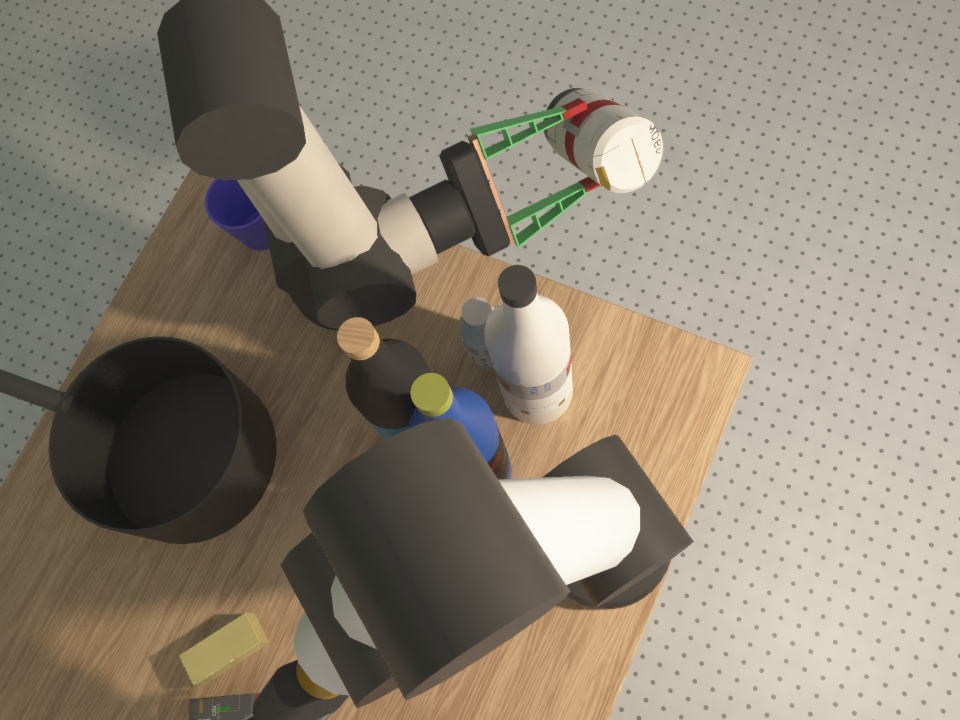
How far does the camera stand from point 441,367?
102.4cm

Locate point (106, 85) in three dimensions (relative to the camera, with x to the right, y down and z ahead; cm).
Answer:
(-79.9, -58.8, 197.7)

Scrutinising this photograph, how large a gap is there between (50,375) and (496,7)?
116.1 centimetres

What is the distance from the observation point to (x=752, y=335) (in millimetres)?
1643

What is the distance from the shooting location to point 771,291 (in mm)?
1665

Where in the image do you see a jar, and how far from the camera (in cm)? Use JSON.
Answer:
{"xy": [606, 141], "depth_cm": 85.3}

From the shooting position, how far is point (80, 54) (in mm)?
2011

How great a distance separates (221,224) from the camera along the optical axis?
1.02m

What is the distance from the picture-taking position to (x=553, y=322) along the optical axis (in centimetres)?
79.7

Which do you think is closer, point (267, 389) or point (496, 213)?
point (496, 213)

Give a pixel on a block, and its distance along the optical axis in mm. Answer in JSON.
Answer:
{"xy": [223, 649], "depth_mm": 927}

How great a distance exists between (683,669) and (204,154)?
45.39 inches

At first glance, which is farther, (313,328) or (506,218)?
(313,328)

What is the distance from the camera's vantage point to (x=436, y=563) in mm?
445

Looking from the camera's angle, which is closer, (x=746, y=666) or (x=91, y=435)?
(x=91, y=435)

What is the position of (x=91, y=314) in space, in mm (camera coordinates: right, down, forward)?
(-760, -89, 1807)

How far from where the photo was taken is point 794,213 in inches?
67.20

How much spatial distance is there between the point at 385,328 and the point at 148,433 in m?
0.29

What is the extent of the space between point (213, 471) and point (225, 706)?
24.6 cm
